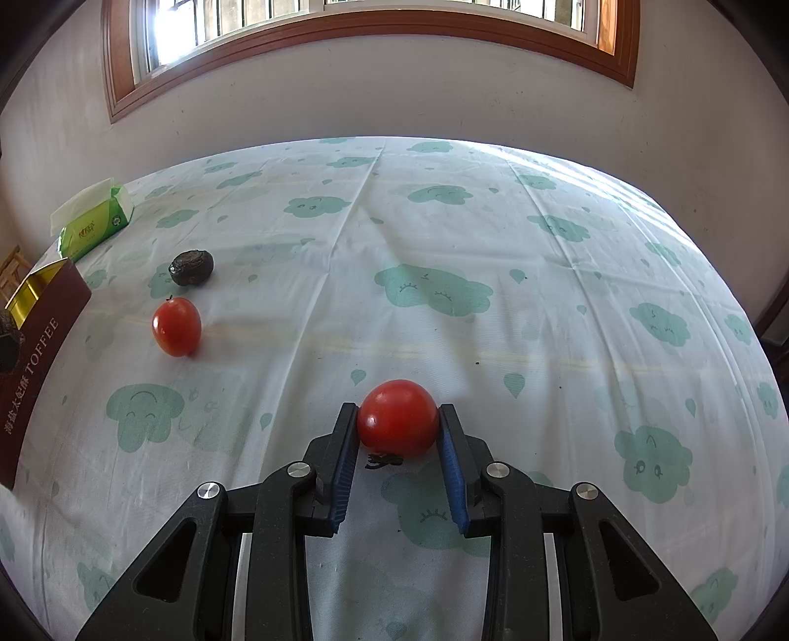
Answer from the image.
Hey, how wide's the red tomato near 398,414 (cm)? It's about 2.9 cm across.
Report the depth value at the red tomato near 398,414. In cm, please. Looks like 10.3 cm.
